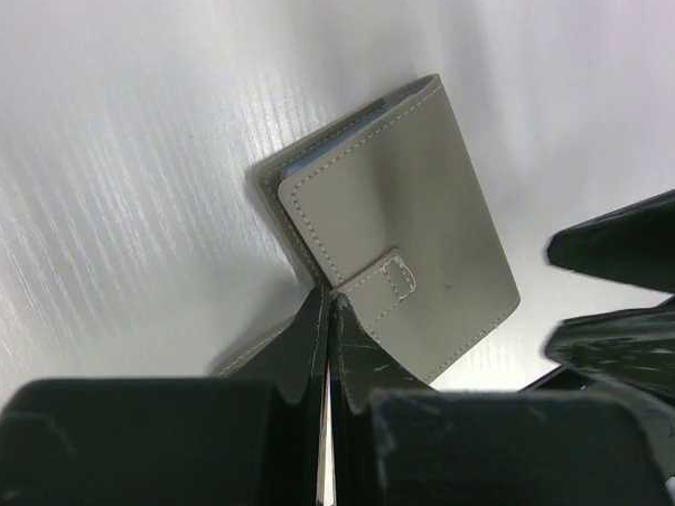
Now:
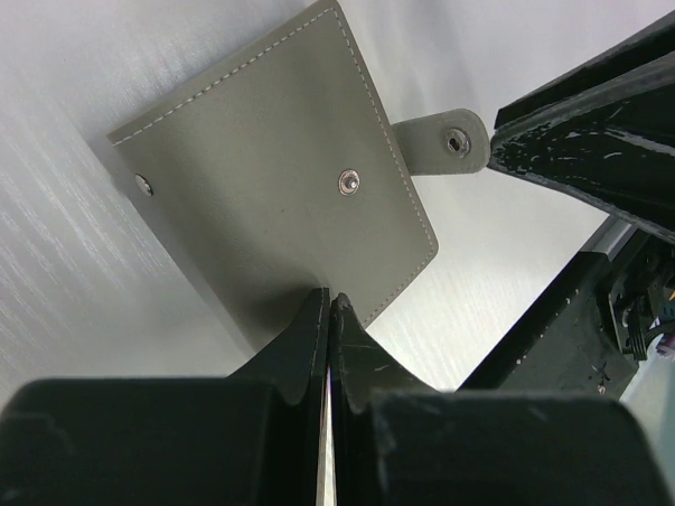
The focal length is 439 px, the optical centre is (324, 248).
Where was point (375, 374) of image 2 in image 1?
on the gripper
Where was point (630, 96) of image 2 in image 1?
moved
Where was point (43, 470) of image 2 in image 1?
on the gripper
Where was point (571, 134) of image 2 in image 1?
moved
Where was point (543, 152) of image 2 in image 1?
moved
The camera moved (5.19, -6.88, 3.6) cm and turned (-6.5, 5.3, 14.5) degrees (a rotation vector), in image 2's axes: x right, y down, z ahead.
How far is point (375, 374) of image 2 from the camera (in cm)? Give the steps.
Same point in image 1: it moves with the camera, so can't triangulate
Estimated depth ≈ 8.1 cm
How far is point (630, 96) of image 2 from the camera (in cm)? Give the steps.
Same point in image 1: it moved, so can't triangulate
Estimated depth ≈ 11.7 cm
